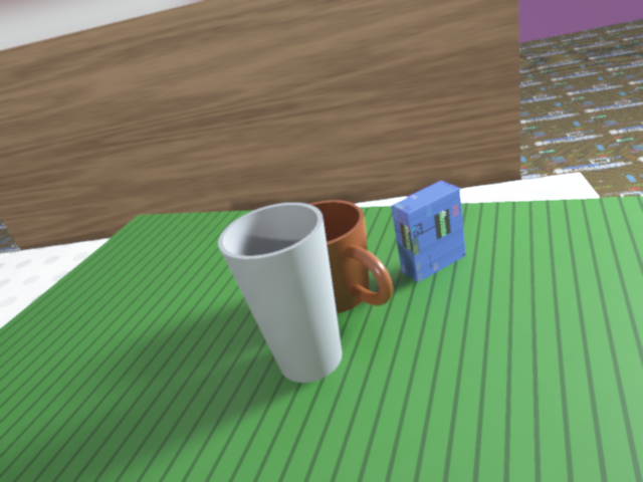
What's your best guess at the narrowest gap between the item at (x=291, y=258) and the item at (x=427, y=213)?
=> around 8 centimeters
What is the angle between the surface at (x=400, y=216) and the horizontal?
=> around 89 deg
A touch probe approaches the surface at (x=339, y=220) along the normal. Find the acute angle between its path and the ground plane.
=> around 4 deg
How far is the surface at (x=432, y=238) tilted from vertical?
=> around 0 deg
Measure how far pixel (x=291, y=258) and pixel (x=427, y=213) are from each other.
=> around 15 centimeters
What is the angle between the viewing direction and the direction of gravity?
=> around 60 deg
